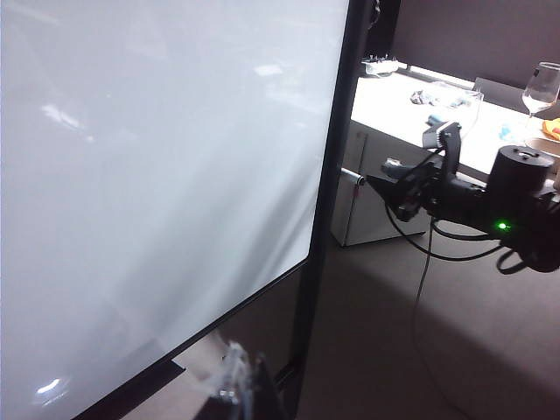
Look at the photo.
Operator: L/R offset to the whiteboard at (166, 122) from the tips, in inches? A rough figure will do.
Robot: Maybe 5 inches left.
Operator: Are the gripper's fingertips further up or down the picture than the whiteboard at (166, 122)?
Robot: In the picture, the gripper's fingertips appear further down.
